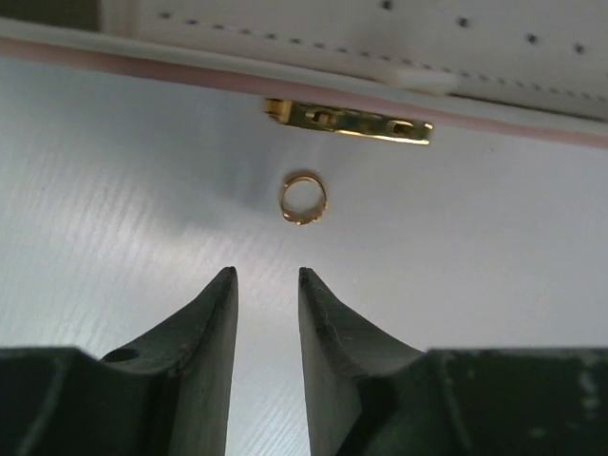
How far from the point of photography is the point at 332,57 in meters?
0.07

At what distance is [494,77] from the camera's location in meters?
0.09

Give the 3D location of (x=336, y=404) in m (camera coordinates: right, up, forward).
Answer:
(0.005, -0.026, 0.062)

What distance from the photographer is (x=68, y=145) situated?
0.453 feet

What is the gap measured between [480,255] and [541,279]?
0.152 feet

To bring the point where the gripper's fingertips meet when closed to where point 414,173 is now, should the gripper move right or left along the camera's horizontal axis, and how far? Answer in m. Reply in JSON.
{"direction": "right", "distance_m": 0.061}

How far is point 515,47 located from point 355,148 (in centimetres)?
8.8

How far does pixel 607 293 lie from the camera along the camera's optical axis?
0.25 metres

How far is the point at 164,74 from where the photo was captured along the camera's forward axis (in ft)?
0.22

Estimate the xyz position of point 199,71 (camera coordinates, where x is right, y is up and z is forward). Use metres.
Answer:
(-0.018, 0.026, 0.066)

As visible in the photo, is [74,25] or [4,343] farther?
[4,343]

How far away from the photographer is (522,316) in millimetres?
237

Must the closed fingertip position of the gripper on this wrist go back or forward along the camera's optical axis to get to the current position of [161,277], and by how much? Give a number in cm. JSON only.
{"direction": "forward", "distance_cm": 2.0}

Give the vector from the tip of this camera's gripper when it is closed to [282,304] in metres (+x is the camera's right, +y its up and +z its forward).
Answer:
(0.004, -0.017, 0.042)

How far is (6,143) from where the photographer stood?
0.13m

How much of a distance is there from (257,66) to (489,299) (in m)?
0.20

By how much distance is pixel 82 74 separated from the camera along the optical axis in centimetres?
13.1

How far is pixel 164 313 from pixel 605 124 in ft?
0.53

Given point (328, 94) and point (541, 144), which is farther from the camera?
point (541, 144)

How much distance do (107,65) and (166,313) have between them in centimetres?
13.2

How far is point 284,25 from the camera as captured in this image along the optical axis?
6.9 cm

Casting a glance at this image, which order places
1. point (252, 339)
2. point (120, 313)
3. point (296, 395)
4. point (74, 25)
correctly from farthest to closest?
point (296, 395)
point (252, 339)
point (120, 313)
point (74, 25)

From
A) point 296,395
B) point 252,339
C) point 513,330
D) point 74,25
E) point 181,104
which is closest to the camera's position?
point 74,25

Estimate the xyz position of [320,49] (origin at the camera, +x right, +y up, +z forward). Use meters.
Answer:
(0.003, 0.032, 0.073)

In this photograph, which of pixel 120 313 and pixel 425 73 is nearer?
pixel 425 73

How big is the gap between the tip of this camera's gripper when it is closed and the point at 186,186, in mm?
47

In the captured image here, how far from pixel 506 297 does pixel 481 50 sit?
17.9 cm
